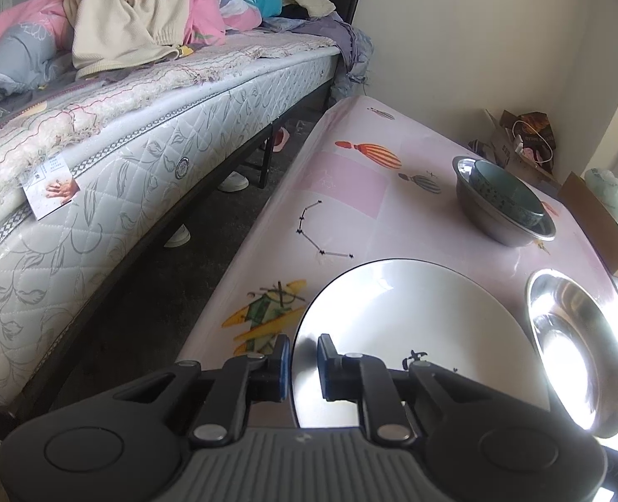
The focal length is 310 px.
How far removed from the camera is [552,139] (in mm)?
1271

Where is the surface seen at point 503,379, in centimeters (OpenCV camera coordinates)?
(13.3, 8.4, 16.7)

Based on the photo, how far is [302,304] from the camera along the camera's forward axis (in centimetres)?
20.6

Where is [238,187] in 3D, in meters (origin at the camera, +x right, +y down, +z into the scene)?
(-0.247, -0.226, 1.059)

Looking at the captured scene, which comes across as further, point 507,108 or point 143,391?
point 507,108

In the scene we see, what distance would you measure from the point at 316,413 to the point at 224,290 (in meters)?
0.121

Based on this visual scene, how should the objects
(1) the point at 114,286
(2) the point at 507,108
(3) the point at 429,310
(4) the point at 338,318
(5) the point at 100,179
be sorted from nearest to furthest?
(4) the point at 338,318 → (3) the point at 429,310 → (5) the point at 100,179 → (1) the point at 114,286 → (2) the point at 507,108

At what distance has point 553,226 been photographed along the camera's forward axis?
12.66 inches

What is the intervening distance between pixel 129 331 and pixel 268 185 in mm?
728

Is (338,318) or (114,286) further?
(114,286)

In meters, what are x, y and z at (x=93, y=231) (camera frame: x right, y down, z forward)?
(-0.295, -0.031, 0.351)

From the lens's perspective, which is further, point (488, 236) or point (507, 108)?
point (507, 108)

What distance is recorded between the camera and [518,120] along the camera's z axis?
1350mm

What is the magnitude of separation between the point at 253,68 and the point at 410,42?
4.433 feet

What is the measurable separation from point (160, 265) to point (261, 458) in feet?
2.663

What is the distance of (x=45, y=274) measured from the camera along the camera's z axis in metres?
0.277

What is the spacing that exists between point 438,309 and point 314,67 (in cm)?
122.5

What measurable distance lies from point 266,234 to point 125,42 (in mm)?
647

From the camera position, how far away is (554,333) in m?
0.237

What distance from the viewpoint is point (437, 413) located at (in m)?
0.065

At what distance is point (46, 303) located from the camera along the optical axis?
287mm

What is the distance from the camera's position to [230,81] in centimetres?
54.9

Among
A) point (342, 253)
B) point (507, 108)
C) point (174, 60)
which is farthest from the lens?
point (507, 108)
